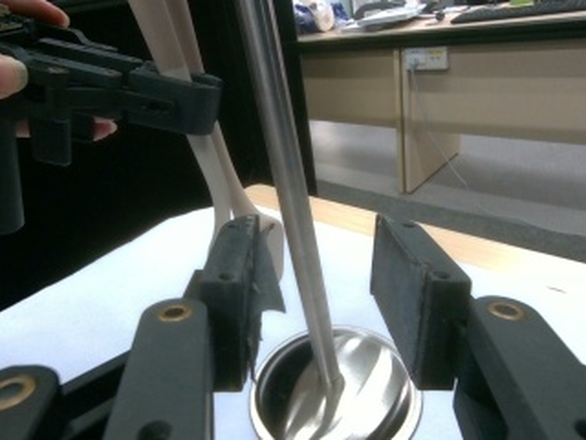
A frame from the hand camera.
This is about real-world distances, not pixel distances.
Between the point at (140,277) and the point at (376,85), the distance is 59 inches.
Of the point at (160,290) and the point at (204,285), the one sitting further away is the point at (160,290).
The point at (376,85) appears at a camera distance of 69 inches.
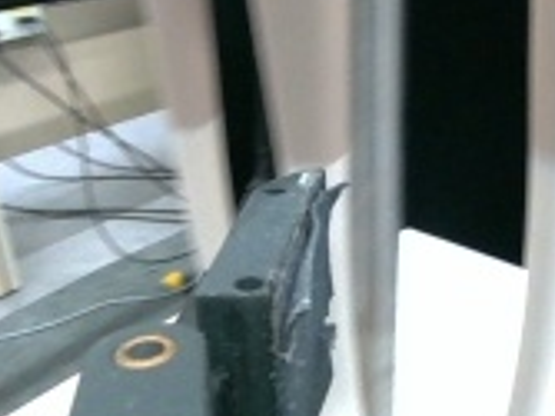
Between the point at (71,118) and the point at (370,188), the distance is 65 inches.
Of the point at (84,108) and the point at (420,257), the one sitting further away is the point at (84,108).
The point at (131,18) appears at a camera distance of 70 inches.
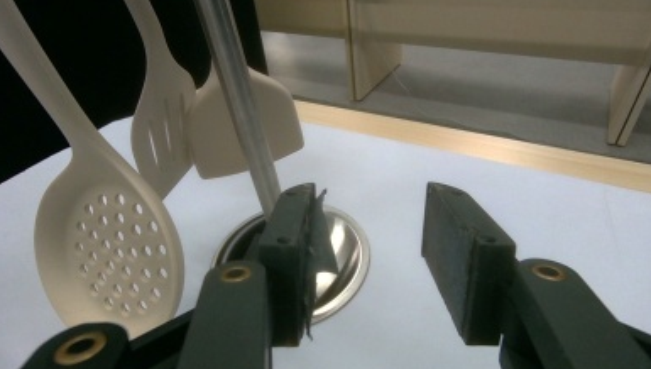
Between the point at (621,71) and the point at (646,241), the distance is 67 inches.
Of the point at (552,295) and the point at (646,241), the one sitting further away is the point at (646,241).
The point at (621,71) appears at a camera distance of 62 inches.
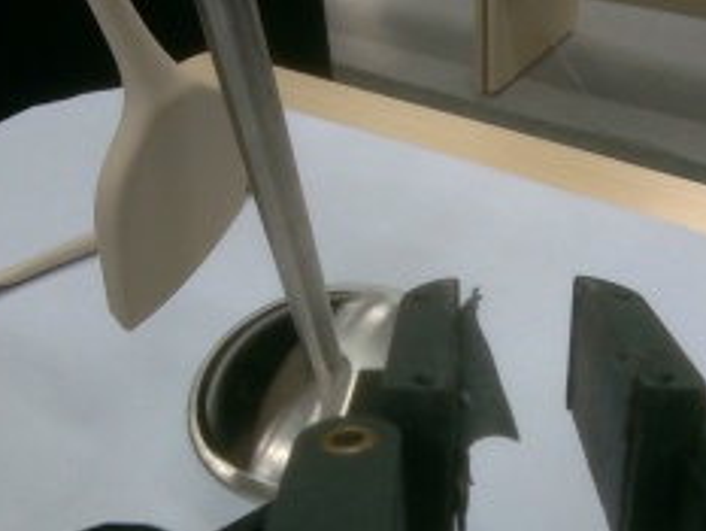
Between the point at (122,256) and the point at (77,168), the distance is 13 inches.
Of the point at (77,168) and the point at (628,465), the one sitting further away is the point at (77,168).
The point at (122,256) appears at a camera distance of 10 inches.
